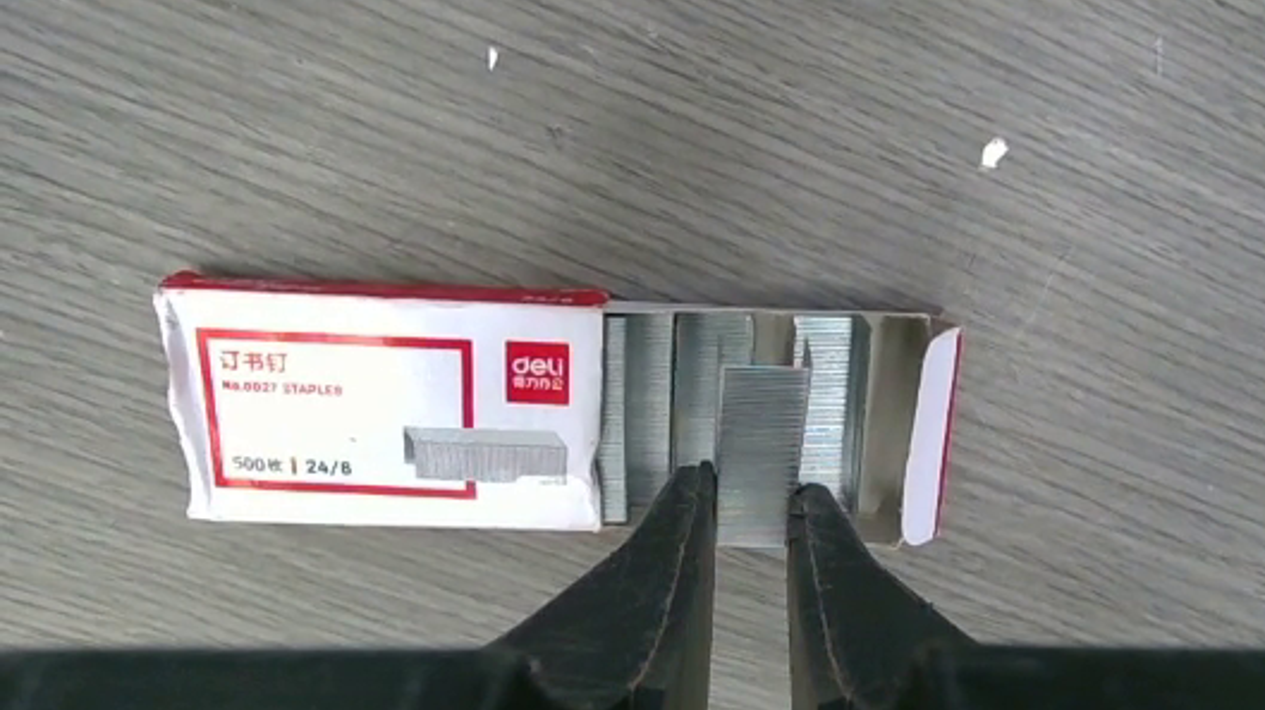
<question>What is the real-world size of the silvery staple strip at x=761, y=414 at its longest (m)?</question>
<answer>0.029 m</answer>
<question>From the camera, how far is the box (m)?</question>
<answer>0.147 m</answer>
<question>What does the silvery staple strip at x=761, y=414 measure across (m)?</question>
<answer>0.013 m</answer>
